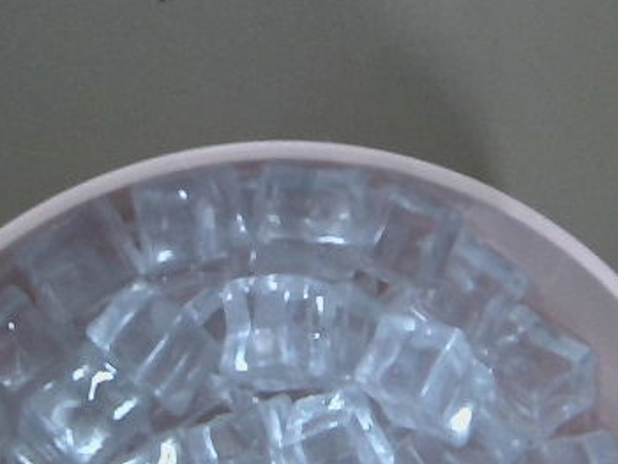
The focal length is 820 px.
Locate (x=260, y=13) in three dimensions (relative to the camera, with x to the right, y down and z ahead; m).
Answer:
(-0.015, -0.069, 0.251)

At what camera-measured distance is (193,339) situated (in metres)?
0.198

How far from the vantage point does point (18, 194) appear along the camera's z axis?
0.251 m

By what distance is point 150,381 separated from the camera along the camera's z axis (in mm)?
201

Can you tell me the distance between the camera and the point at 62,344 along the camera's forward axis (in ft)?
0.633

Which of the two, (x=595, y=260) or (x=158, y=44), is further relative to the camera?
(x=158, y=44)

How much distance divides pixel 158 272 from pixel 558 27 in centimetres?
15.8

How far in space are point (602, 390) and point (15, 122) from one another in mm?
180

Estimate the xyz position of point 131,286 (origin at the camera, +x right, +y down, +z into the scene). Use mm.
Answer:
(-41, 13, 188)

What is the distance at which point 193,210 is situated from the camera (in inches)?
6.92

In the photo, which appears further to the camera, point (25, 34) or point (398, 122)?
point (398, 122)

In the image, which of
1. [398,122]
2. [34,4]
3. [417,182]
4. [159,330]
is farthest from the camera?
[398,122]

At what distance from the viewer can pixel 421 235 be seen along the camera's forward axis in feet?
0.623

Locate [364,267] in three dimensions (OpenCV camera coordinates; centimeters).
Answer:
(1.3, 0.8, 19.3)

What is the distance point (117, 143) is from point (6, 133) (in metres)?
0.035

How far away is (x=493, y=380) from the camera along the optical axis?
0.681ft

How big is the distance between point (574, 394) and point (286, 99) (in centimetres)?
11.8

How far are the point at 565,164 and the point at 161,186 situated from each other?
0.517ft

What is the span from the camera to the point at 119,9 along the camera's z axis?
244mm

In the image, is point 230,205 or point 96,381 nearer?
point 230,205

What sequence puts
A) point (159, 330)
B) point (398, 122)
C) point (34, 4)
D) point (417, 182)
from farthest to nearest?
1. point (398, 122)
2. point (34, 4)
3. point (159, 330)
4. point (417, 182)

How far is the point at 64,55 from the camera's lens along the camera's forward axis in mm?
245
